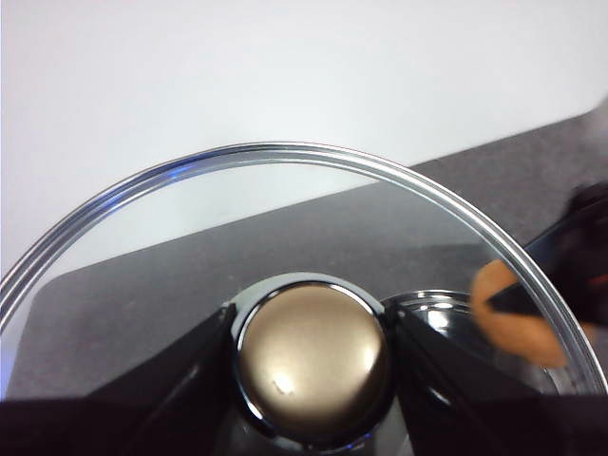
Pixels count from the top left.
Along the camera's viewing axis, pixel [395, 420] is 0.143 m out.
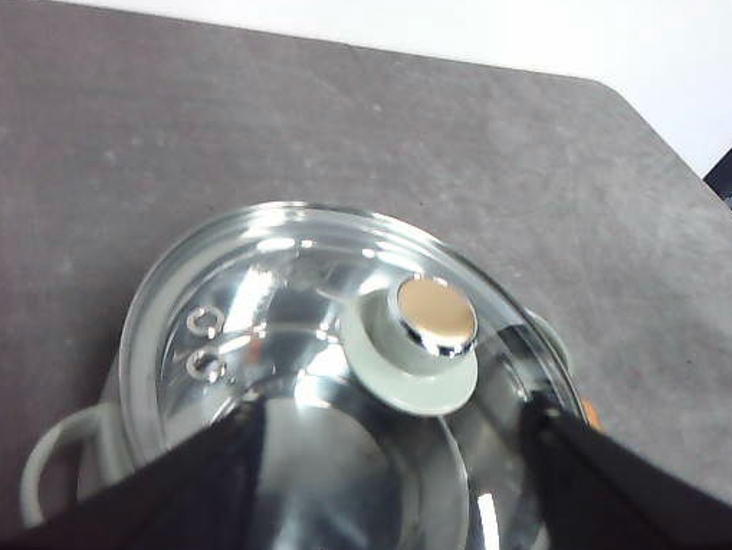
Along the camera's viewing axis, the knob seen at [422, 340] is 0.270 m out.
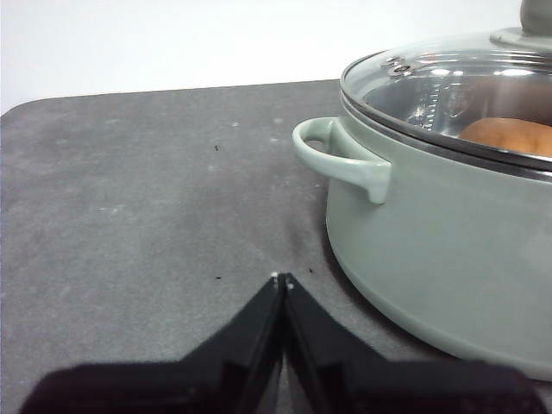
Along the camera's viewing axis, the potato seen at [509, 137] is 0.270 m out.
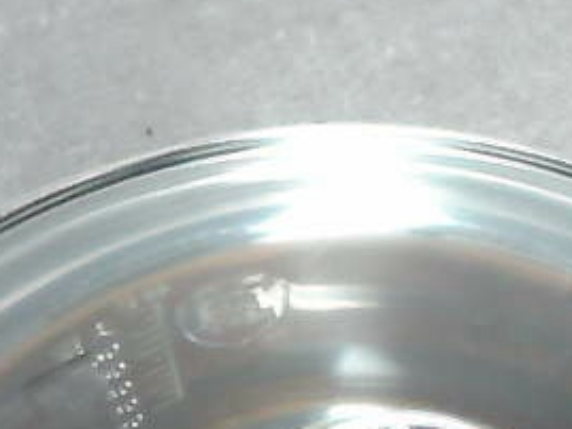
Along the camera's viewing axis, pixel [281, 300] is 0.219 m out.
